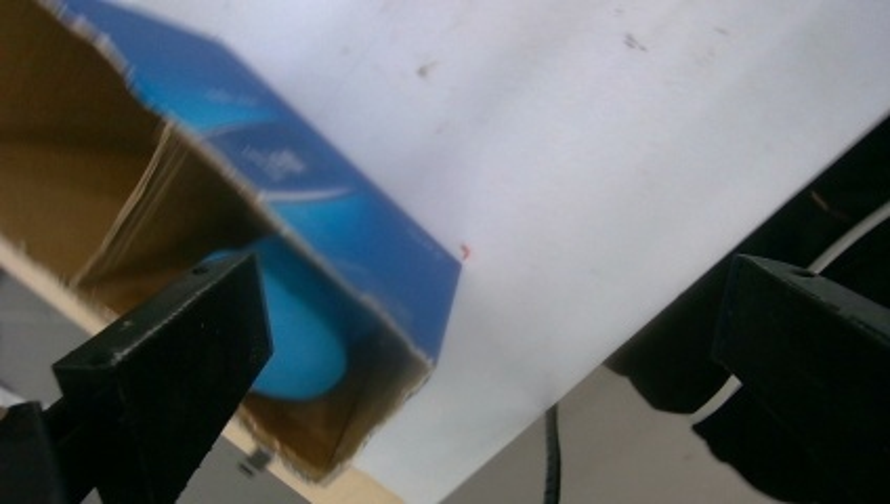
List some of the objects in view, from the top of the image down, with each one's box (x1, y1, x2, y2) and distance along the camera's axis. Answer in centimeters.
1. blue cardboard box: [0, 0, 460, 479]; 31.7 cm
2. blue computer mouse: [246, 237, 346, 401]; 20.8 cm

